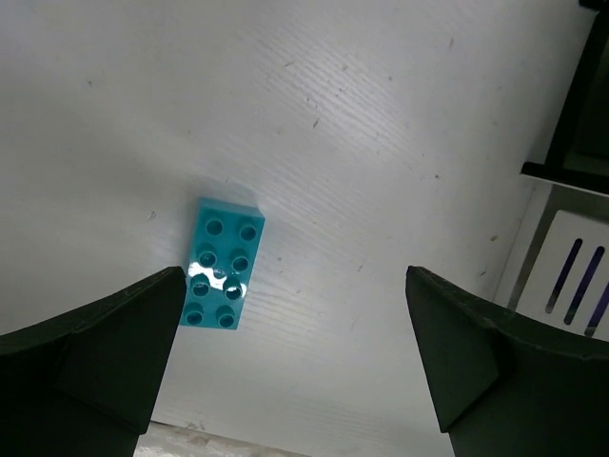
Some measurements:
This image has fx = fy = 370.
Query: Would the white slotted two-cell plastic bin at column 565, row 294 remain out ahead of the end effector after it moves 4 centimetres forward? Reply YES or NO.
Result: NO.
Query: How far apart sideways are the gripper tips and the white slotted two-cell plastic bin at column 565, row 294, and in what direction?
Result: Right: 16.0 centimetres.
